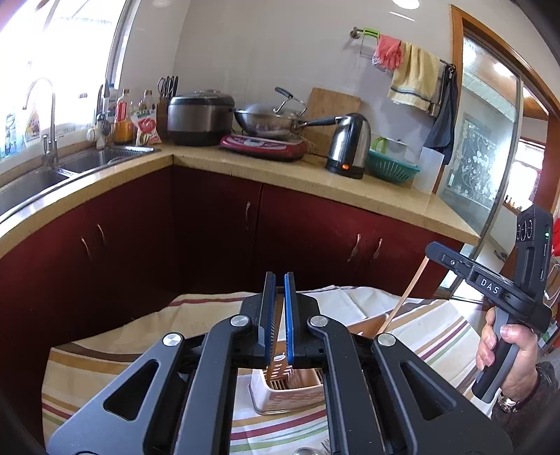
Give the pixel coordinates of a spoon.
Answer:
(307,451)

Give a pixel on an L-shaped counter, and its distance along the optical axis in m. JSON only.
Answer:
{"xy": [315, 178], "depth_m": 0.635}

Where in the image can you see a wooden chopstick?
[276,346]

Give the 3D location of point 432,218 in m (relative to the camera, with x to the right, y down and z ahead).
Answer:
(0.473, -0.024, 0.550)

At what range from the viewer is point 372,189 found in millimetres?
674

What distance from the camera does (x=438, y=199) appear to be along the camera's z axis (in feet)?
2.717

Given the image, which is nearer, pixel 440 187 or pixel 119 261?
pixel 119 261

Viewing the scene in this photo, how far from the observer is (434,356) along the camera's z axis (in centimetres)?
32.5

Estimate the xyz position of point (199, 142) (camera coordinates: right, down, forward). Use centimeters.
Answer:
(-33.1, -34.0, 79.2)

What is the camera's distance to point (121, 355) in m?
0.251

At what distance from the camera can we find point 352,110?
36.73 inches

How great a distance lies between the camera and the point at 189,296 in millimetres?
426

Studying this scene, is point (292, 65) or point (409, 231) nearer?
point (409, 231)

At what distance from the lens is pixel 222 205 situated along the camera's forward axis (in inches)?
28.50

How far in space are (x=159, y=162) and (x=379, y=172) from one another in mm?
862

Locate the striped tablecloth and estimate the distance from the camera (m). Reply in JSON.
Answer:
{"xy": [438, 333], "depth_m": 0.387}

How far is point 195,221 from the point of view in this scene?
0.785 meters

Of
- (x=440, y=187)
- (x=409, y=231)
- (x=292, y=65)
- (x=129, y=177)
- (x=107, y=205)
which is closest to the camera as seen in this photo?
(x=107, y=205)

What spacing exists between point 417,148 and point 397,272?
0.727m

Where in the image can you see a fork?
(325, 445)

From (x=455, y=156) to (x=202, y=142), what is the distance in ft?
4.860

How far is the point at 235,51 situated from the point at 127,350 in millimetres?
1433

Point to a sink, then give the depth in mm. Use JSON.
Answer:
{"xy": [105, 157], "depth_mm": 711}
